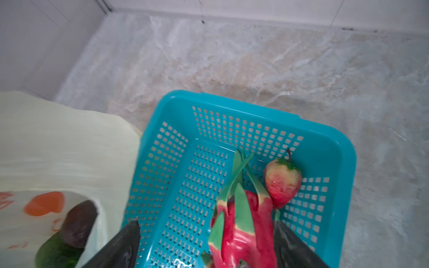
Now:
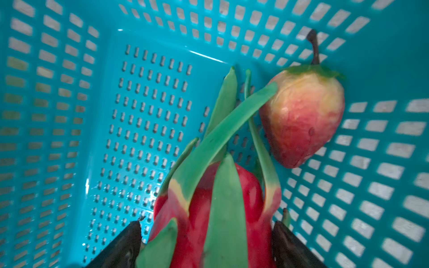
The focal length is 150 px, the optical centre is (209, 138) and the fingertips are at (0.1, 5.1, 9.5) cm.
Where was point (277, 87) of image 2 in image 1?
[269, 167]
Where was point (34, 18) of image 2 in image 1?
[163, 132]
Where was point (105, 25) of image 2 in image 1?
[190, 136]
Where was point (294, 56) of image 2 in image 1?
[282, 157]
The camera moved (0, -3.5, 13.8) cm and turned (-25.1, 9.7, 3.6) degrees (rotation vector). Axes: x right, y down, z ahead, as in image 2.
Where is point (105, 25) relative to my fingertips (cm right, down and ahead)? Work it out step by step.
Match in image 1: (190, 136)
Lens distortion: small
With the camera's turn undone = (190, 136) rotated by (25.1, -9.7, -3.6) degrees = (157, 66)
Disparity in x = 157 - 105 = 52 px
Pixels from centre = 157 - 209 = -52 px
Depth = (focal length * move right - pixels from centre * move ahead) / disparity = (150 * 0 - (-52) * 13.8) / 52 = (0 - (-717.6)) / 52 = 717.6 / 52 = 13.8 cm
Right of the camera ~ -9.5 cm
Down from the camera ~ -9.8 cm
From the fingertips = (right, down, depth) - fingertips = (-9.5, -9.8, 13.8) - (0.1, 5.1, 9.5) = (-9.6, -14.9, 4.3) cm
Between the fingers? no
